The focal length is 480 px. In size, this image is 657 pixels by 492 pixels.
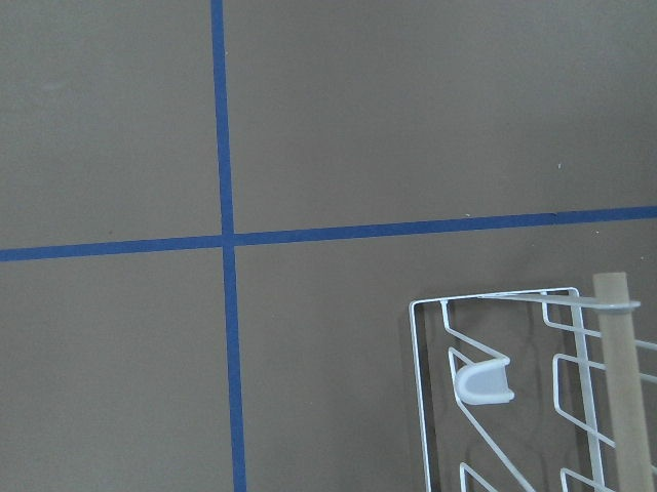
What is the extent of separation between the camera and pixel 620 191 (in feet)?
1.291

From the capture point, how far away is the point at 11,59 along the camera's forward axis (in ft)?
1.370

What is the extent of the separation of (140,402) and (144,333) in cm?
5.5

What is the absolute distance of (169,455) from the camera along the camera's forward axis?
0.383 meters

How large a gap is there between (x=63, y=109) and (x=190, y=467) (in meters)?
0.322

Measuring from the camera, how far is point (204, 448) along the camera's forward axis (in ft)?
1.258

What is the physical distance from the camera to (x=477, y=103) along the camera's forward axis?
15.88 inches

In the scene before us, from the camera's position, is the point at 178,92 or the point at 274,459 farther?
the point at 178,92

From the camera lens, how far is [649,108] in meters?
0.399

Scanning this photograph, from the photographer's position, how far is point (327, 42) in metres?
0.411

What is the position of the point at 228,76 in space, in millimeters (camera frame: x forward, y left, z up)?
(411, 86, 148)

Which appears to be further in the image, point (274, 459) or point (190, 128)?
point (190, 128)

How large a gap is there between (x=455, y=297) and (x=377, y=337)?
0.230 feet

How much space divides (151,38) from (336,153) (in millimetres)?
192

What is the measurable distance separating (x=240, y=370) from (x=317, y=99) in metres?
0.236

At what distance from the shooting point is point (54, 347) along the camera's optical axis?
39.4 cm

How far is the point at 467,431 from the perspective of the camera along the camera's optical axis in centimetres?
37.8

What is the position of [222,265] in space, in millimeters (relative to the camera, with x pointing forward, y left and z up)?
(397, 89, -15)

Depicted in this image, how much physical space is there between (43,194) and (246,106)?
0.189 metres

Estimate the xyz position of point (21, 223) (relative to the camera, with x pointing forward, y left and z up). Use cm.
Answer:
(40.4, 26.2, 2.1)
